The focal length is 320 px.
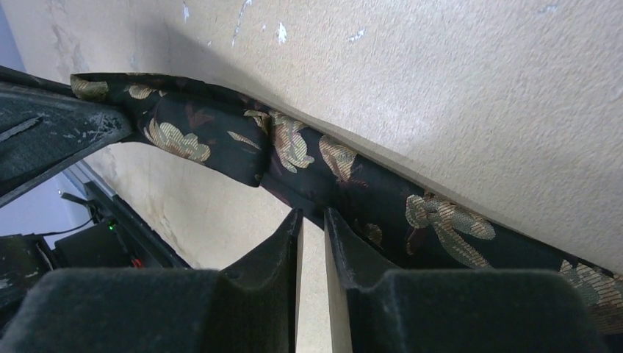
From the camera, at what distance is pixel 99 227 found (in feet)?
1.181

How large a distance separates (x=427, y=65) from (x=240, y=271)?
8.3 cm

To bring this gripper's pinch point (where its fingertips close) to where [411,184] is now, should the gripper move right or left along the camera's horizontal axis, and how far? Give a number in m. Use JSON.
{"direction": "right", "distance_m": 0.036}

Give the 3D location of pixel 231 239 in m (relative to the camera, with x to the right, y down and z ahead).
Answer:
(-0.062, 0.041, 0.231)

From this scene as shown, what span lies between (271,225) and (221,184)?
0.047m

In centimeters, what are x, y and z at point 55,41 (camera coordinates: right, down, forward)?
(-26.2, -14.0, 31.5)

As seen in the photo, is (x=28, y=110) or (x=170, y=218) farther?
(x=170, y=218)

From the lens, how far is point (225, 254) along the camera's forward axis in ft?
0.809

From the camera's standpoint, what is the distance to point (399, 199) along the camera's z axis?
4.58 inches

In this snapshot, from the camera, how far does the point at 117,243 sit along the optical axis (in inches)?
14.15

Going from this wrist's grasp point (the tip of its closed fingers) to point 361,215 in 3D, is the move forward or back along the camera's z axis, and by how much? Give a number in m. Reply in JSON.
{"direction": "back", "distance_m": 0.019}

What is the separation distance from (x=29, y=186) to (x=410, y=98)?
0.173 metres

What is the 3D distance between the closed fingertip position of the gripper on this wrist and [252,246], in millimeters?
84

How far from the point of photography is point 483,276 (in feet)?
0.110

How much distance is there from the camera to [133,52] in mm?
221

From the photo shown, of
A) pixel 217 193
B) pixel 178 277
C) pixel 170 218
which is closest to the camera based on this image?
pixel 178 277

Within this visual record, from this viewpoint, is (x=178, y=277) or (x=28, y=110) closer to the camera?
(x=178, y=277)

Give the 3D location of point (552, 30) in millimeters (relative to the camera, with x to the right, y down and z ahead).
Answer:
(59, -38, 79)

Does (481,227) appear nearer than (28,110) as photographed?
Yes

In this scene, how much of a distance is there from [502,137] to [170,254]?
0.319m

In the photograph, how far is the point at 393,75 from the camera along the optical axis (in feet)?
0.358

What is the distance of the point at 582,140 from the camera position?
0.272 feet

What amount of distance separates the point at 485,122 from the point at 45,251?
1.350 feet

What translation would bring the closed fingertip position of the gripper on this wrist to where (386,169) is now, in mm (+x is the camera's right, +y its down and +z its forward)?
(27, -20, -30)

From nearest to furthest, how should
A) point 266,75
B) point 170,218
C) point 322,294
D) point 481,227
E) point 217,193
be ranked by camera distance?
point 481,227
point 266,75
point 322,294
point 217,193
point 170,218

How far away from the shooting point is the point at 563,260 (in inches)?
3.58

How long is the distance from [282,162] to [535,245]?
10.2cm
